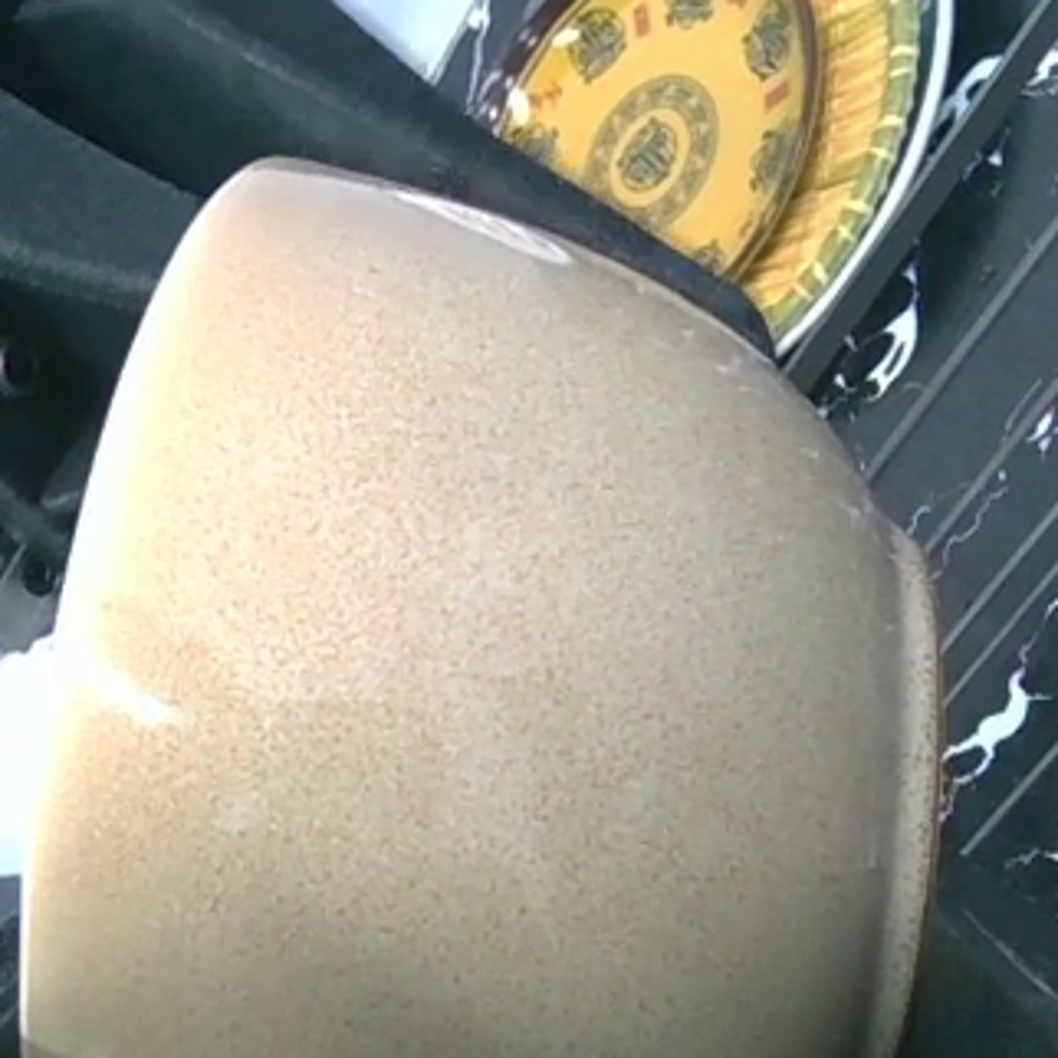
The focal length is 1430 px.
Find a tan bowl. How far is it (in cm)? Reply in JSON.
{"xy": [478, 862], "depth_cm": 9.3}
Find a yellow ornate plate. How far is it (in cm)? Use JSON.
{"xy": [652, 96], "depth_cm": 47.2}
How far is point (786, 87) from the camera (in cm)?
43.0
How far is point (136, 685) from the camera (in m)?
0.090
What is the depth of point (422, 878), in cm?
9.2
